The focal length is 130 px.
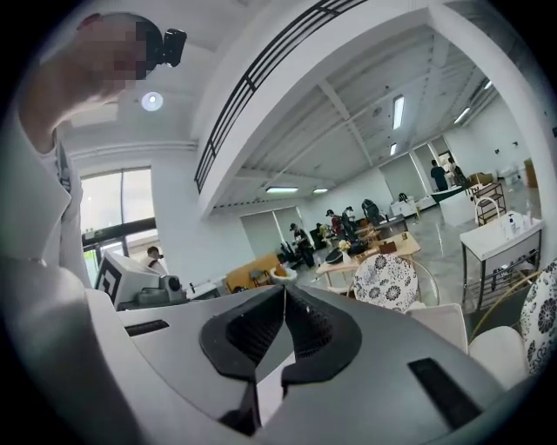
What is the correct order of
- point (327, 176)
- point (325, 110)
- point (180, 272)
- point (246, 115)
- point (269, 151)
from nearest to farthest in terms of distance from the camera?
point (246, 115) → point (325, 110) → point (269, 151) → point (180, 272) → point (327, 176)

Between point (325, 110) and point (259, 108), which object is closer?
point (259, 108)

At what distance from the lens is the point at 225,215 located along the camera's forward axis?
388.0 cm

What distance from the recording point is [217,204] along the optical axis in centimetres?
353.4

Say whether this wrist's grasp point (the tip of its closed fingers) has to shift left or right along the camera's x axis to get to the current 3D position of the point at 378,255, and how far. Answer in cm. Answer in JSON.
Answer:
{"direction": "right", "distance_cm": 62.8}

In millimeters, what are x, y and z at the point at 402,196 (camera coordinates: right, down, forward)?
(4818, -990, 4163)

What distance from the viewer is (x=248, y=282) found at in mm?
3383

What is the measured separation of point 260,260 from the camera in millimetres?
3914

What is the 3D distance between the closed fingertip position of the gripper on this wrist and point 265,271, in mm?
3923

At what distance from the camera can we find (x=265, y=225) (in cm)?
488.5

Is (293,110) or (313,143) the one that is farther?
(313,143)

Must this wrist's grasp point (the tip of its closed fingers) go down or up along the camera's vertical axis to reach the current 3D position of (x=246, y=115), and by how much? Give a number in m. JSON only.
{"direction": "up", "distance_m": 1.356}

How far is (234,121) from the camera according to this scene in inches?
69.23

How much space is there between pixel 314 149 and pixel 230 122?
5.868 ft

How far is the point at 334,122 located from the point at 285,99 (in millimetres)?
1343

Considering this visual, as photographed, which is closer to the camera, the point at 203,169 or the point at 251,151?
the point at 251,151

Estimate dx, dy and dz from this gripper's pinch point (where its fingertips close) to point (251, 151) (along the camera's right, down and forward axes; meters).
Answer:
(-0.413, -1.001, 1.527)

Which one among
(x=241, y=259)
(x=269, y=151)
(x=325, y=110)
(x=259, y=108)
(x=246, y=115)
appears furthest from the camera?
(x=241, y=259)

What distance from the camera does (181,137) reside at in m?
3.071

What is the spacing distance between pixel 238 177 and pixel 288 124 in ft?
4.132

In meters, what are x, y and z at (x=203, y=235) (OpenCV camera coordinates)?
(-2.176, 0.376, 3.255)

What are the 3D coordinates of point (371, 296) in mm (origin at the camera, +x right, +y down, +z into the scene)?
(565, 485, 679)

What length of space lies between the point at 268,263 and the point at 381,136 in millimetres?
5065

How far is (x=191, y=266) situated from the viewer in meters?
2.829

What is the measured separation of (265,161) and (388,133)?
11.538 ft

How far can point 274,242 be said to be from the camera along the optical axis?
4.949 m

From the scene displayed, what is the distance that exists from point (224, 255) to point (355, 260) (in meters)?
3.305
